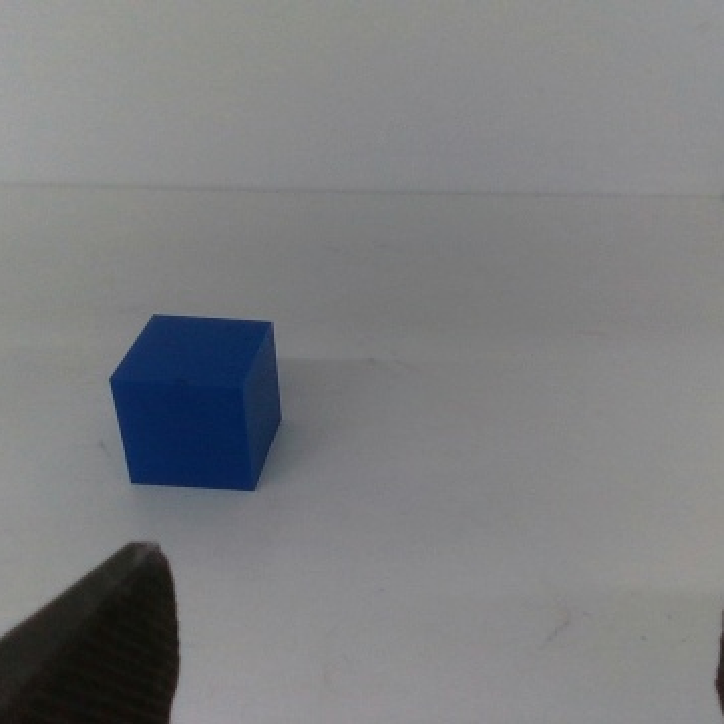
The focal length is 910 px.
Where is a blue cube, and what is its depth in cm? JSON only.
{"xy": [194, 379], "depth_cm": 33.8}
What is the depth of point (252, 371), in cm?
34.4
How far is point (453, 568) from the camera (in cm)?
32.7
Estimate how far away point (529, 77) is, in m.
0.597
